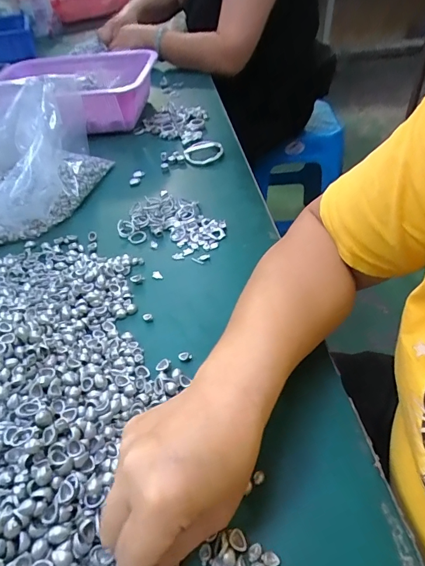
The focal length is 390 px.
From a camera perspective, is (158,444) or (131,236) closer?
(158,444)

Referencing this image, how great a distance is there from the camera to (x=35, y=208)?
0.483 metres

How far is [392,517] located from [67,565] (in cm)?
19.9

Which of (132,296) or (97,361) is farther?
(132,296)

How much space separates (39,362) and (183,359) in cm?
11.9

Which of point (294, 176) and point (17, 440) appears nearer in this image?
point (17, 440)

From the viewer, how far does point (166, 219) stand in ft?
1.591

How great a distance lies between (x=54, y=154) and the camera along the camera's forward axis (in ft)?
1.643

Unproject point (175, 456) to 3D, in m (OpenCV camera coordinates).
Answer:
(-0.019, 0.090, 0.203)

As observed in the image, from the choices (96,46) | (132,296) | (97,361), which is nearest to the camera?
(97,361)

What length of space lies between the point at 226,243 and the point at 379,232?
0.199 metres

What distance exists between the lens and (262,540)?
245 mm

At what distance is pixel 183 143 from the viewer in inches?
23.87

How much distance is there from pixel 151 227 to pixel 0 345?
21.6 centimetres

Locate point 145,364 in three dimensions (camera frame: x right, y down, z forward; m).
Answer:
(-0.058, 0.072, 0.342)

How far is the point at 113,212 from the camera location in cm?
50.5

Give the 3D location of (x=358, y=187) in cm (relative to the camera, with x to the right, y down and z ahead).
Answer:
(10.8, -7.1, 29.0)

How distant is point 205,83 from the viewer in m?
0.742

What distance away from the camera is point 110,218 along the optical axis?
1.646ft

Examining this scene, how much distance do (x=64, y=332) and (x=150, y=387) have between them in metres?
0.103

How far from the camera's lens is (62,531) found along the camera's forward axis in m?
0.235

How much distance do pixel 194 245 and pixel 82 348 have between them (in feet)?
0.553

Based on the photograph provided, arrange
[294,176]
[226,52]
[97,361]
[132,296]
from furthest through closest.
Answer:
[294,176]
[226,52]
[132,296]
[97,361]
